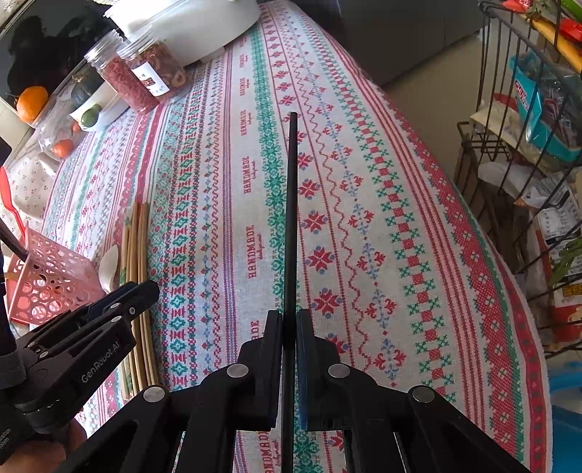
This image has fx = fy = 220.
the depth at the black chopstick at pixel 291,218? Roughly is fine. 15 cm.
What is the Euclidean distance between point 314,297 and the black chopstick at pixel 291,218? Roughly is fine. 5 cm.
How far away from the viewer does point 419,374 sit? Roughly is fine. 12 cm.
